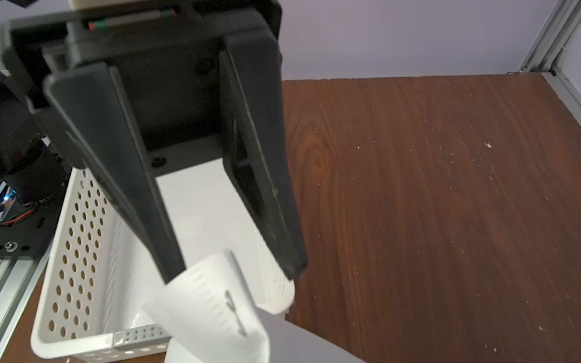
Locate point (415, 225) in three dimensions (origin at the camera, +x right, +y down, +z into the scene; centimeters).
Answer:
(14.6, 5.0, 40.0)

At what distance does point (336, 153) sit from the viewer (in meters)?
0.478

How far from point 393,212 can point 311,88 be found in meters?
0.263

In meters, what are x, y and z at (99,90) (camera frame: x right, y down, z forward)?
(-0.058, -0.026, 0.094)

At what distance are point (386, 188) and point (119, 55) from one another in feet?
1.250

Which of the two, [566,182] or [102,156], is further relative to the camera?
[566,182]

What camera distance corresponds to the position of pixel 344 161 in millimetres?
467

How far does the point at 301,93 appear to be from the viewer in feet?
1.869

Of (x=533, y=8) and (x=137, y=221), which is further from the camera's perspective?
(x=533, y=8)

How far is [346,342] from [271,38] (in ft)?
0.920

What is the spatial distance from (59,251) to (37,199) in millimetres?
170

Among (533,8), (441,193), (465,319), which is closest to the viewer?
(465,319)

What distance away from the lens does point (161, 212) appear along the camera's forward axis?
0.095 metres

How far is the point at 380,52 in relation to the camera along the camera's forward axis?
0.602m

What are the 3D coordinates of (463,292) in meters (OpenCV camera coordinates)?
(0.176, 0.108, 0.349)

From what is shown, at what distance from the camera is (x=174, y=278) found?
0.093m

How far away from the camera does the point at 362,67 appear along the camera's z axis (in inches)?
24.35

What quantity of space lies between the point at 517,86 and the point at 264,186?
60.3 cm

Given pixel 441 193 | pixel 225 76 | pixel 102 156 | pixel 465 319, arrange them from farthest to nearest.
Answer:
pixel 441 193 → pixel 465 319 → pixel 225 76 → pixel 102 156

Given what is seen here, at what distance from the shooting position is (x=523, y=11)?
0.569 m

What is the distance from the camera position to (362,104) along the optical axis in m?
0.548

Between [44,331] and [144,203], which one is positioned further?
[44,331]

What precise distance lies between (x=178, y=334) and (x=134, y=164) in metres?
0.052
